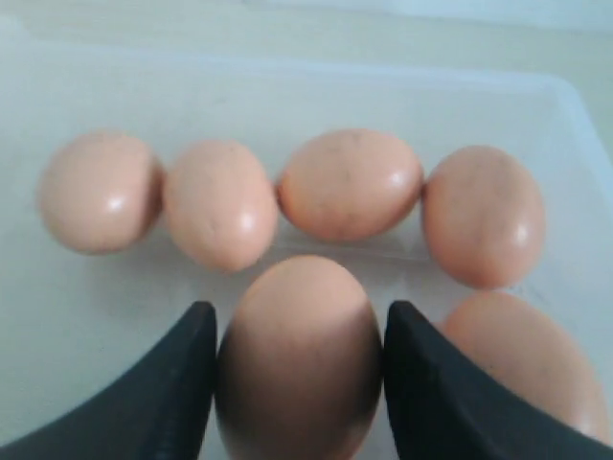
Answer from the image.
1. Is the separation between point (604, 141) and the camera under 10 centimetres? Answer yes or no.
No.
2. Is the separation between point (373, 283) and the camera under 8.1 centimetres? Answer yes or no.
No.
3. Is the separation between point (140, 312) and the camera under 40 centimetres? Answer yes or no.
Yes.
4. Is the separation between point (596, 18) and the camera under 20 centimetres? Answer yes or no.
No.
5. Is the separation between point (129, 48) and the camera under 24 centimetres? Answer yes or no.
No.
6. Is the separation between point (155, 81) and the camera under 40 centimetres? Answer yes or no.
Yes.
